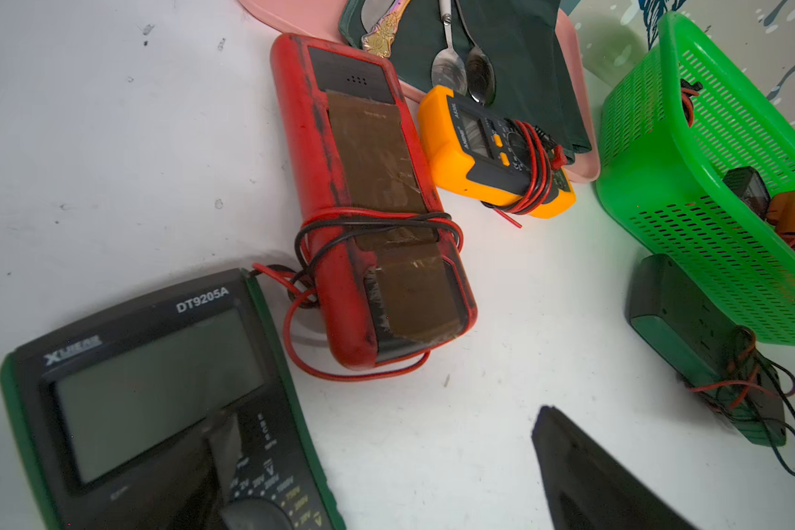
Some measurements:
Q1. Which of the dark meter at (701, 339) or the green-edged black multimeter at (149, 396) could the wrist camera touch with a longer straight move?
A1. the dark meter

Q2. Would the green-edged black multimeter at (149, 396) need a longer hook than the dark meter at (701, 339) to pull it in to the camera?
A2. no

Q3. Claim one: the dark meter at (701, 339) sits left of the green-edged black multimeter at (149, 396). Claim two: the dark meter at (701, 339) sits right of the green-edged black multimeter at (149, 396). Which claim is true, the second claim or the first claim?
A3. the second claim

Q4. If a robot asked for the item further right, in the camera's view, chose wrongly, which did it take, the green-edged black multimeter at (149, 396) or the dark meter at (701, 339)?
A4. the green-edged black multimeter

